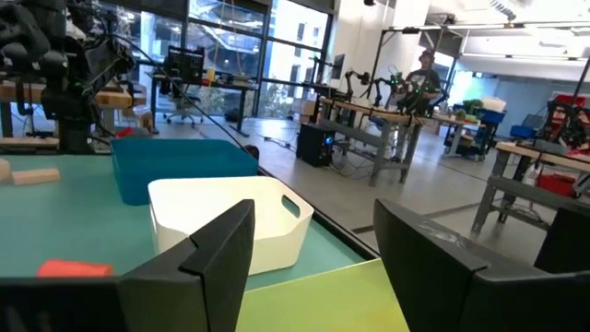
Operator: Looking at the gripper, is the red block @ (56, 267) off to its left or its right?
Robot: Left!
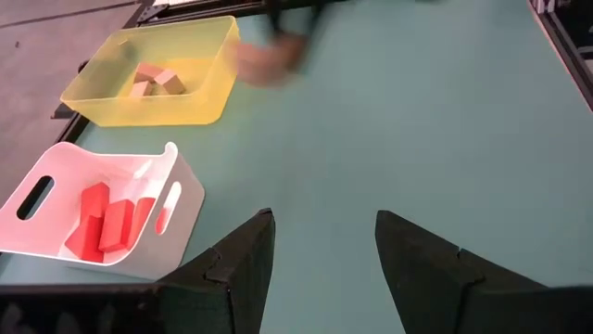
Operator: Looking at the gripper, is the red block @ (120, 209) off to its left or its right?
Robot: Left!
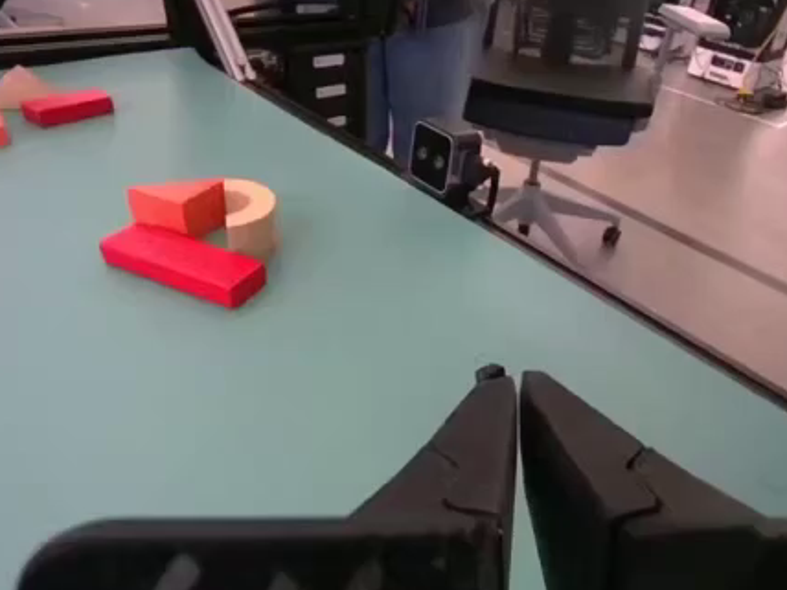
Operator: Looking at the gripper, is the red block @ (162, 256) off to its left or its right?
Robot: Left!
